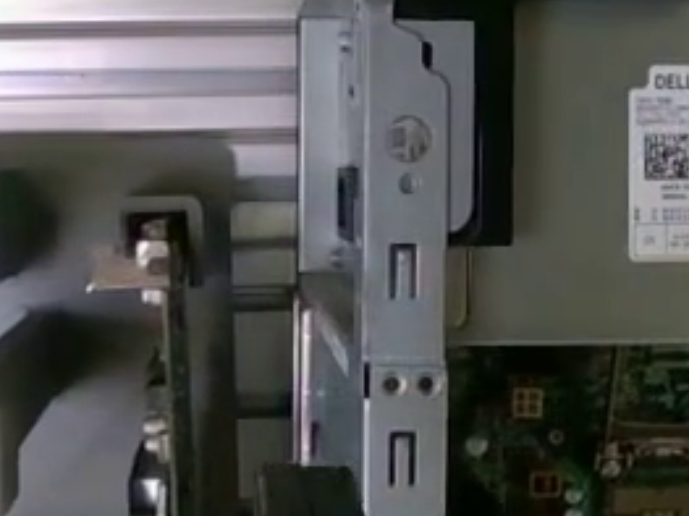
the point at (640, 480) or the point at (527, 22) in front:
The point at (527, 22).
the point at (564, 433) or the point at (664, 11) farther away:
The point at (564, 433).
estimated depth of the point at (106, 354):
36.8 cm.
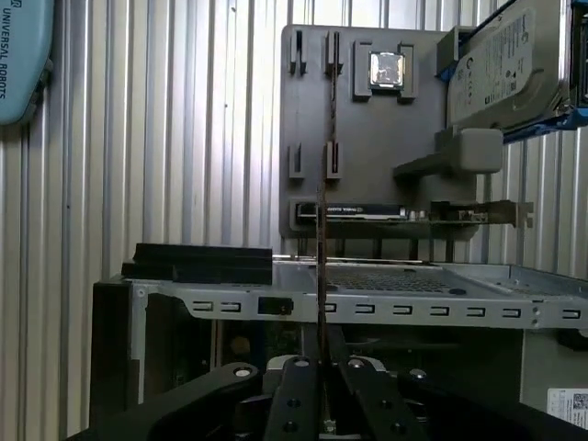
the point at (291, 414) or the point at (519, 118) in front:
The point at (291, 414).
the point at (525, 162) or the point at (265, 397) farther away:
The point at (525, 162).
estimated depth of the point at (359, 234):
37.3 cm.
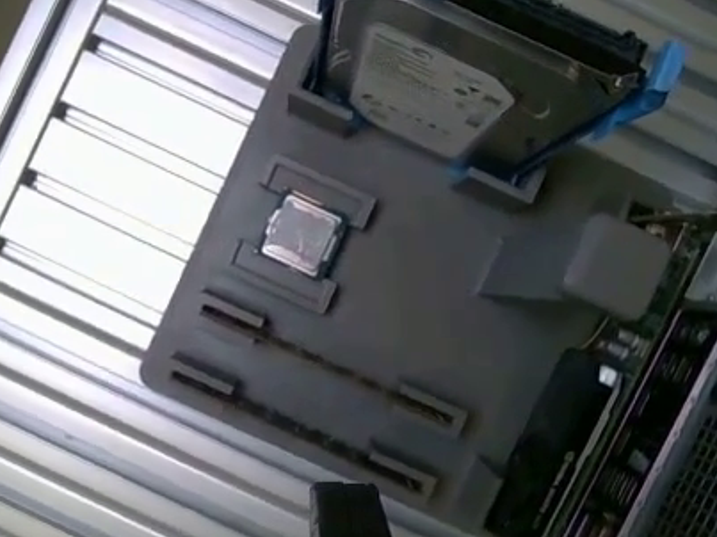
the grey block located at (605, 264) or the point at (258, 31) in front:
The grey block located at (605, 264).
estimated depth of the point at (283, 216):
34.9 cm.
